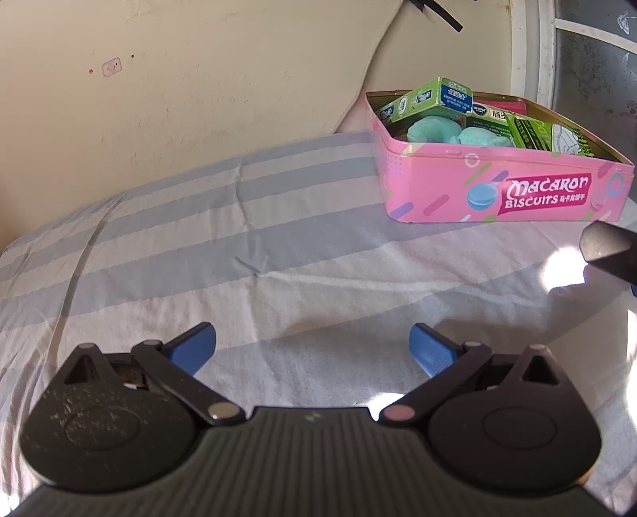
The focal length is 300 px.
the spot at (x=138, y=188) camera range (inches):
16.8
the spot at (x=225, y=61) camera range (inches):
14.2
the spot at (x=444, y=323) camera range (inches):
6.4
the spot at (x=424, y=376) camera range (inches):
5.5
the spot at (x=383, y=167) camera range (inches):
9.8
